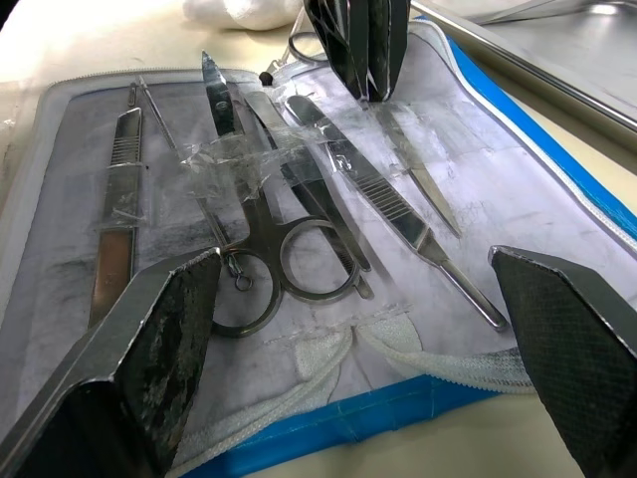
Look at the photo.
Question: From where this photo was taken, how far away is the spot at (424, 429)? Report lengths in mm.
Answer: 77 millimetres

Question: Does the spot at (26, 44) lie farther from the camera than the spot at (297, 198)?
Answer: yes

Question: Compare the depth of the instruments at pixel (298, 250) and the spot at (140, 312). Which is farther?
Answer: the instruments at pixel (298, 250)

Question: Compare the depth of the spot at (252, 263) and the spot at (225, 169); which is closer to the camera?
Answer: the spot at (252, 263)

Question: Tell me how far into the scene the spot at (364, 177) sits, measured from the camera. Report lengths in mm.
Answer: 122 millimetres

